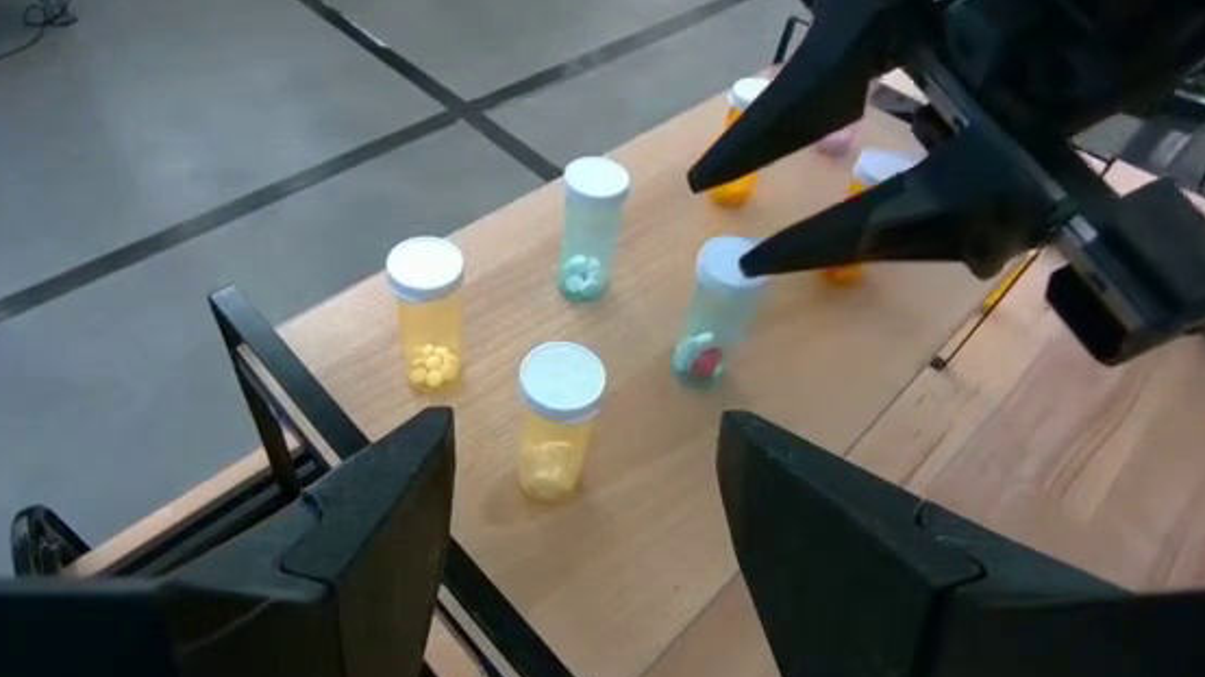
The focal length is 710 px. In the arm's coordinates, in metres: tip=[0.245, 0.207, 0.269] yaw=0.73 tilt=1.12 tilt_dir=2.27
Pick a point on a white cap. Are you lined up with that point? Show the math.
White cap: pixel (562, 368)
Going straight down, the gripper lands at: (553, 669)
Error right in the picture ≈ 0.002 m
Error up in the picture ≈ 0.077 m
Picture right, in the arm's axes = (cos(yaw), sin(yaw)) = (cos(0.73), sin(0.73)) = (0.745, 0.667)
Picture up, in the arm's axes = (-sin(yaw), cos(yaw)) = (-0.667, 0.745)
Move = error right · picture right + error up · picture up = 0.002 · (0.745, 0.667) + 0.077 · (-0.667, 0.745) = (-0.050, 0.059) m
New position = tip + move = (0.245, 0.207) + (-0.050, 0.059) = (0.195, 0.266) m
Distance to move = √((-0.050)² + 0.059²) = 0.077 m
Lined up (within 0.02 m)? 0.077 ≥ 0.02, so no
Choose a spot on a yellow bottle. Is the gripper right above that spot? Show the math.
Yellow bottle: pixel (423, 262)
Going straight down, the gripper lands at: (553, 669)
Error right in the picture ≈ -0.045 m
Error up in the picture ≈ 0.121 m
Picture right, in the arm's axes = (cos(yaw), sin(yaw)) = (cos(0.73), sin(0.73)) = (0.745, 0.667)
Picture up, in the arm's axes = (-sin(yaw), cos(yaw)) = (-0.667, 0.745)
Move = error right · picture right + error up · picture up = -0.045 · (0.745, 0.667) + 0.121 · (-0.667, 0.745) = (-0.114, 0.060) m
New position = tip + move = (0.245, 0.207) + (-0.114, 0.060) = (0.131, 0.267) m
Distance to move = √((-0.114)² + 0.060²) = 0.129 m
Lined up (within 0.02 m)? 0.129 ≥ 0.02, so no
